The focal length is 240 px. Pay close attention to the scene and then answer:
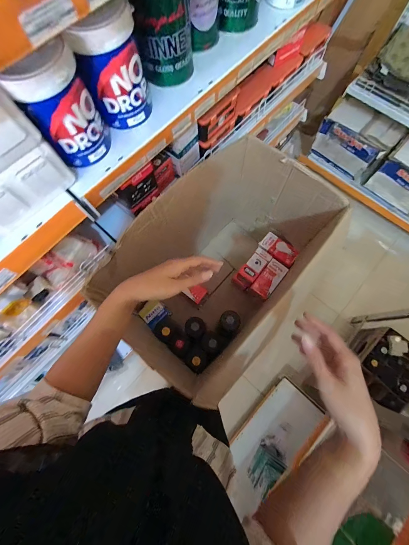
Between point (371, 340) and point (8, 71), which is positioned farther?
point (371, 340)

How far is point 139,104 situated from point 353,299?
147.1 cm

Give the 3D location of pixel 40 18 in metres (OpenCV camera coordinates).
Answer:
(-0.157, -0.243, 0.227)

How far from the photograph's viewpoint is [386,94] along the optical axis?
1.126 metres

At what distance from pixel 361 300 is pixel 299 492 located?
1389mm

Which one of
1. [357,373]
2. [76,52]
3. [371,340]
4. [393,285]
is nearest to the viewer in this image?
[357,373]

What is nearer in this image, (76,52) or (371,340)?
(76,52)

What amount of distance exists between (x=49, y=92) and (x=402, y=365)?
139.1cm

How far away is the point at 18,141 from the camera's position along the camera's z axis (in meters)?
0.320

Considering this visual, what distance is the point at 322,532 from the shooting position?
0.258 metres

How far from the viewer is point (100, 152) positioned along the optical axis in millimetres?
416

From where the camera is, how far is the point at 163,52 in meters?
0.421

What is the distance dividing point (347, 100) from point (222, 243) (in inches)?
47.50

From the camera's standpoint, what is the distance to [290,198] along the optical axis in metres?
0.676

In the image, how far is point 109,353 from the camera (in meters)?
0.354

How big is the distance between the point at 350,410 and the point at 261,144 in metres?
0.594

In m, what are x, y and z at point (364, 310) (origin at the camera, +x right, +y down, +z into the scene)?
(0.924, 0.222, 1.371)

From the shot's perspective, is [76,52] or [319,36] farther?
[319,36]

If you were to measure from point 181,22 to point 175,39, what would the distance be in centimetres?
3.1

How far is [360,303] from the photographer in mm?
1389

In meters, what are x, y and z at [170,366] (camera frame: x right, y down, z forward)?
(-0.101, 0.280, 0.700)

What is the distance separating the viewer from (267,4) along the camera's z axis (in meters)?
0.533

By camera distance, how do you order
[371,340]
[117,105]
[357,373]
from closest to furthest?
[357,373] → [117,105] → [371,340]
